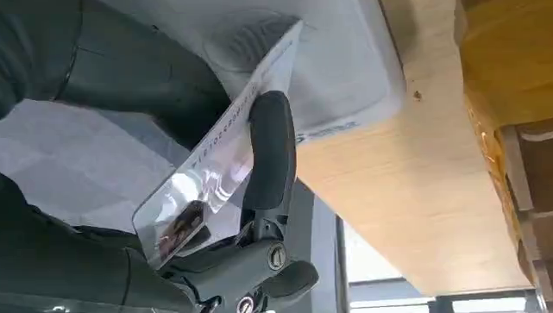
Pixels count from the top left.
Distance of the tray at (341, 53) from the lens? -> 14.3 cm
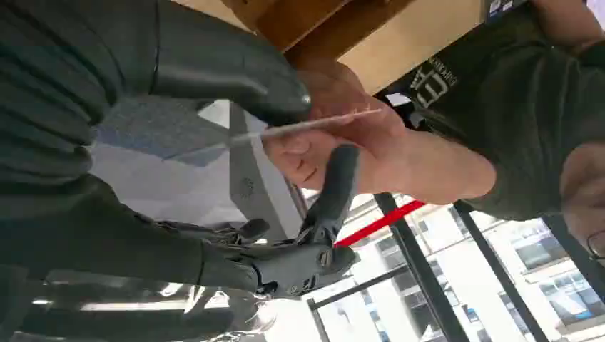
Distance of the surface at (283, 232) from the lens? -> 124.4 cm
